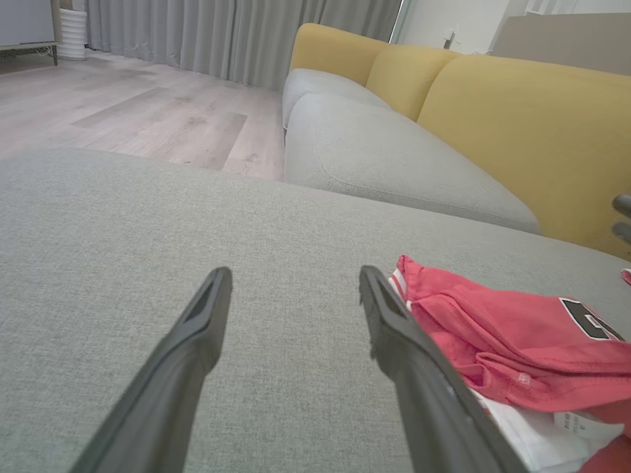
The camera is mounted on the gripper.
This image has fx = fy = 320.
The z-distance from the camera to the yellow backrest at <564, 124> is 820 mm.
The garment at <487, 326> lies at roughly 226 mm from the camera.
Of point <226, 156> and point <76, 408>, the more distant from the viewpoint is point <226, 156>.
